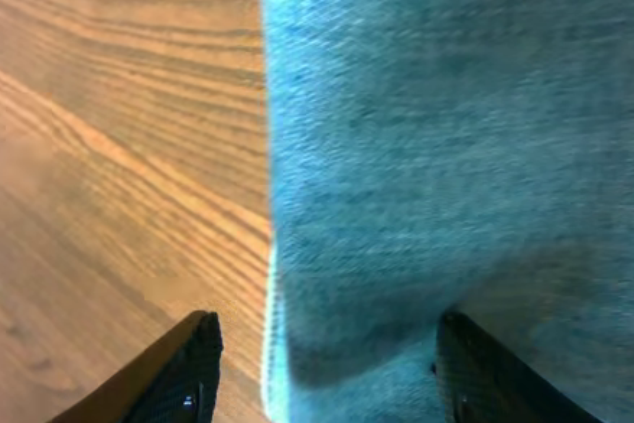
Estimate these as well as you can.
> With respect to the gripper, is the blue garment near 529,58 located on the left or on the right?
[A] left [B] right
B
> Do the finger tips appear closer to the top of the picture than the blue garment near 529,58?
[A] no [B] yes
A
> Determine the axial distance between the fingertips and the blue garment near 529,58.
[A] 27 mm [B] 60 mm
B
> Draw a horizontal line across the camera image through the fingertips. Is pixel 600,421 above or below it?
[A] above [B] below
B
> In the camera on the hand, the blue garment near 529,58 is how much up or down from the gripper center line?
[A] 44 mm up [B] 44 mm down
A
